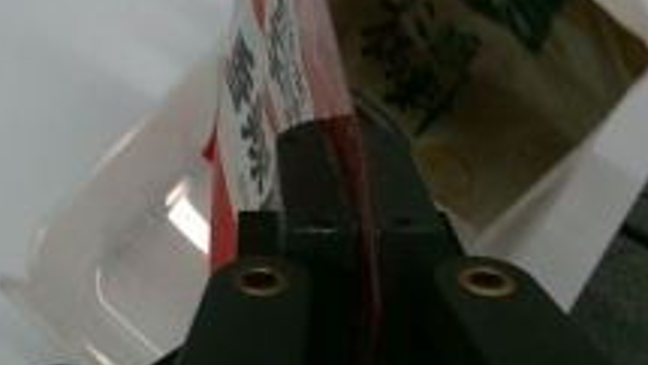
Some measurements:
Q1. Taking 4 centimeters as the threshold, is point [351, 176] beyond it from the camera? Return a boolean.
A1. True

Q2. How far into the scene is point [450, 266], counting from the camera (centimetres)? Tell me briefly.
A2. 7.6 centimeters or so.

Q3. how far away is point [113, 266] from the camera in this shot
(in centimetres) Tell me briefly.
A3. Approximately 29.2 centimeters.

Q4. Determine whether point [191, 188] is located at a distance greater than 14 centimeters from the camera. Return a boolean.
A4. True

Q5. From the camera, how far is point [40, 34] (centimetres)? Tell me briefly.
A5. About 33.4 centimeters from the camera.

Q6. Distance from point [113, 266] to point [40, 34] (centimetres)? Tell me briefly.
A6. They're about 13.6 centimeters apart.

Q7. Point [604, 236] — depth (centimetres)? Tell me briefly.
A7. Depth: 31.4 centimeters.

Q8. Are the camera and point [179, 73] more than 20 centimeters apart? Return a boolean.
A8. True

